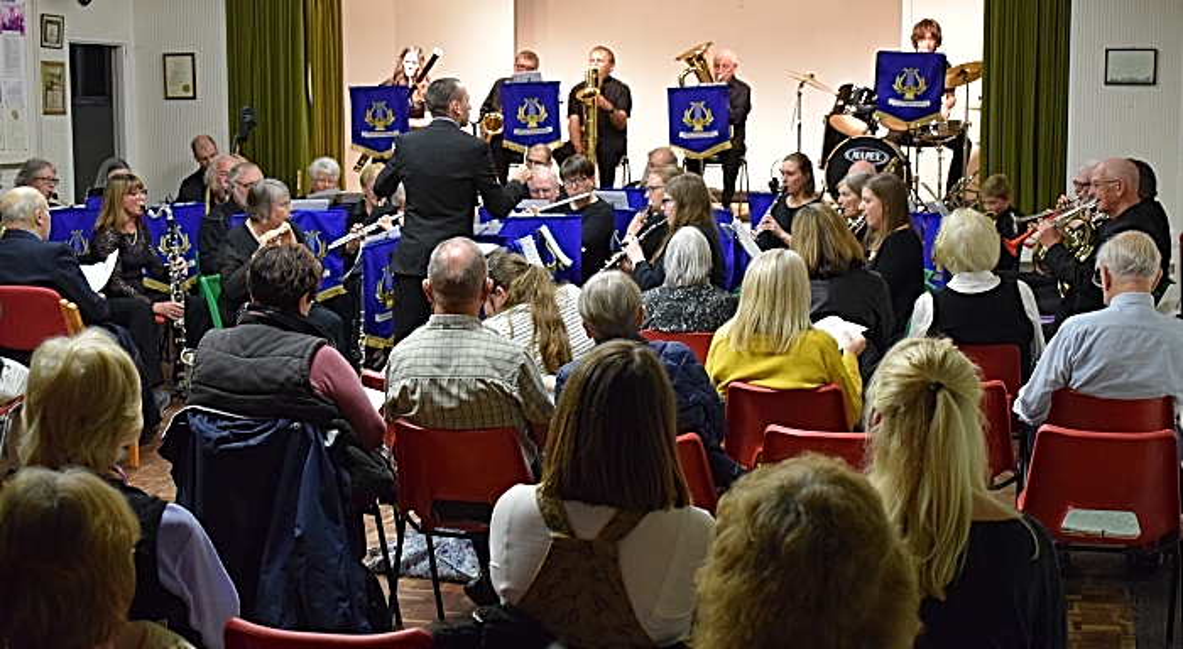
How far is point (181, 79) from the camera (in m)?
12.523
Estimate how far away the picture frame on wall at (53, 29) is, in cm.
1104.7
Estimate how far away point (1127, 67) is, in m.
10.695
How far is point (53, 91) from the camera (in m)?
11.070
